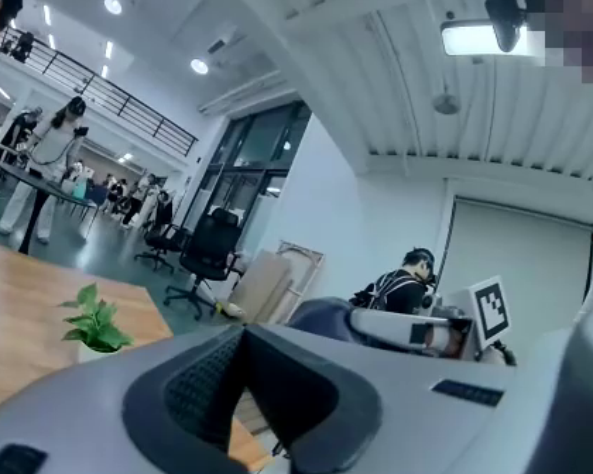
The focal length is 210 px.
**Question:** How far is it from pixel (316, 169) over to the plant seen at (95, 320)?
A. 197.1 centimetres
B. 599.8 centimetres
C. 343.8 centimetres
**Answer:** C

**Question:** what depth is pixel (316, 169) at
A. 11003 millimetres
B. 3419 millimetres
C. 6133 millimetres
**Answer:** B

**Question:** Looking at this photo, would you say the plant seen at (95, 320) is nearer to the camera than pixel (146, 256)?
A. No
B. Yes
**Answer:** B

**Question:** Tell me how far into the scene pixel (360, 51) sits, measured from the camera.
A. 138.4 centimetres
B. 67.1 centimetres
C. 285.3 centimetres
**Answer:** A

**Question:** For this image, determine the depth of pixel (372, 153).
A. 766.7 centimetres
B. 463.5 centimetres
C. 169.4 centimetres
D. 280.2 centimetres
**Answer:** D

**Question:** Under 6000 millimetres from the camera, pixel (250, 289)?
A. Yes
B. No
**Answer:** A

